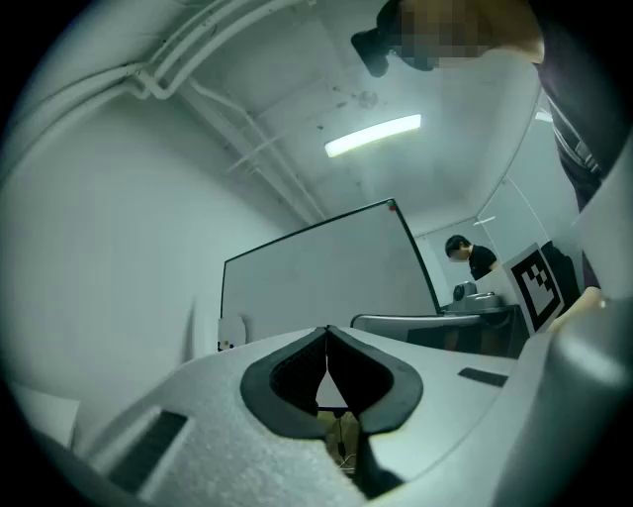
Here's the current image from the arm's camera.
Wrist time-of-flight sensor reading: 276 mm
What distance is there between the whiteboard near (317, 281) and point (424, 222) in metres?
Approx. 4.61 m.

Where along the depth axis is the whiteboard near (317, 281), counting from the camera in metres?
Approx. 0.72 m.

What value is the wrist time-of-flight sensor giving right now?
The wrist time-of-flight sensor reads 276 mm.

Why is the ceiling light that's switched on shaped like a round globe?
The lit ceiling light isn't a round globe; it's a long, straight bar.

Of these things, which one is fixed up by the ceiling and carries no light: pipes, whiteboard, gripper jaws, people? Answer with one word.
Pipes

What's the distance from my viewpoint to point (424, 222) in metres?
Approx. 3.89 m.

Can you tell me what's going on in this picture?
A wide-angle view past a gripper's dark jaws shows a pale room with a large board, pipes along the ceiling, a person leaning in close by and another in the background.

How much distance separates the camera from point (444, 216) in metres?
Approx. 3.64 m.

